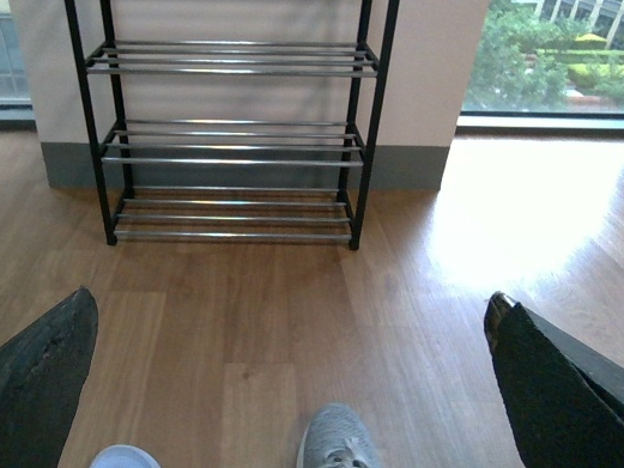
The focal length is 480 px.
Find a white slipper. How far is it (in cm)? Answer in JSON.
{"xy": [120, 463], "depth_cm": 57.4}
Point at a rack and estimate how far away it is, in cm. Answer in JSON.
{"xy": [150, 212], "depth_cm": 103.1}
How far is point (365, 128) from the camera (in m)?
1.048
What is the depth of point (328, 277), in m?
0.857
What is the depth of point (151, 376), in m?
0.685
